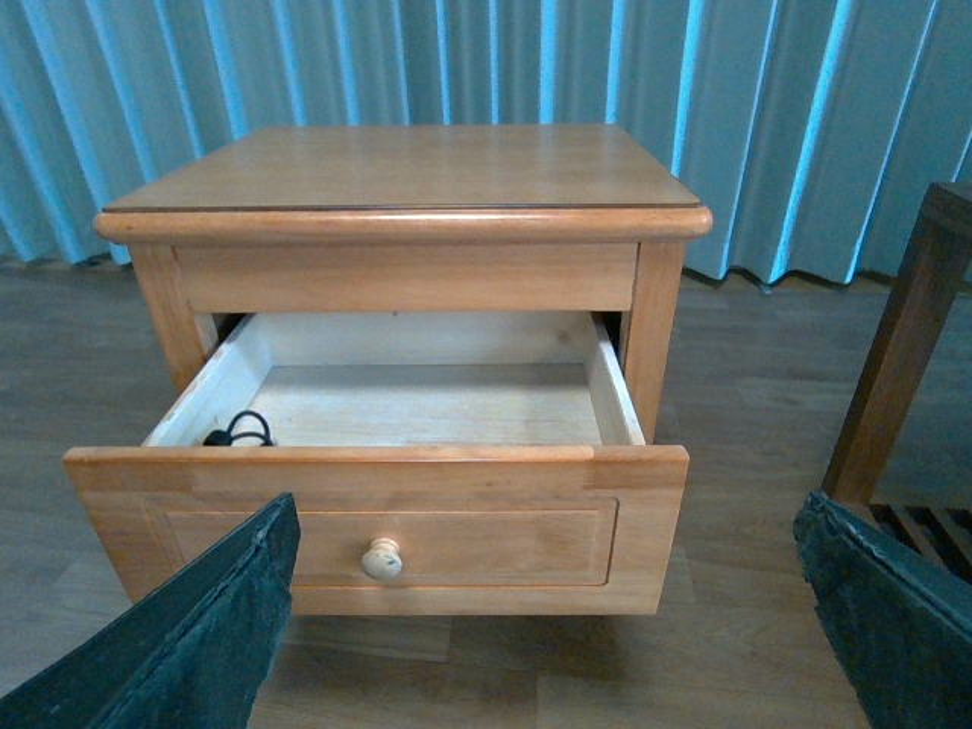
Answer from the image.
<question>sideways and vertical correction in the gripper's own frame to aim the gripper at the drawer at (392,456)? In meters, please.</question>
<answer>Move the gripper 0.064 m left and 0.150 m down.</answer>
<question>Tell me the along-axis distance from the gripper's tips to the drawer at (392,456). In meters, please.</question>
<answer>About 0.205 m.</answer>
